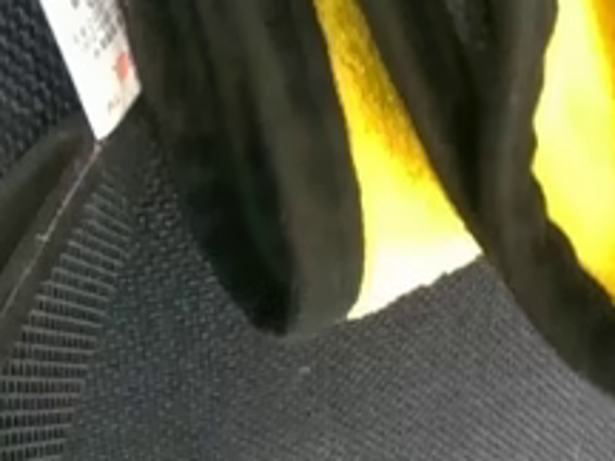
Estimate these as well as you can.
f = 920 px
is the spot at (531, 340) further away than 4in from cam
yes
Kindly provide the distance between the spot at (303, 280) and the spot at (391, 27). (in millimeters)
32mm
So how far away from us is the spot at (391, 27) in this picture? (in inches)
3.8in
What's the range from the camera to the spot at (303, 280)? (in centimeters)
11.0cm
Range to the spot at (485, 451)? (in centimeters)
18.3cm
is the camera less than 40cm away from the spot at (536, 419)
yes
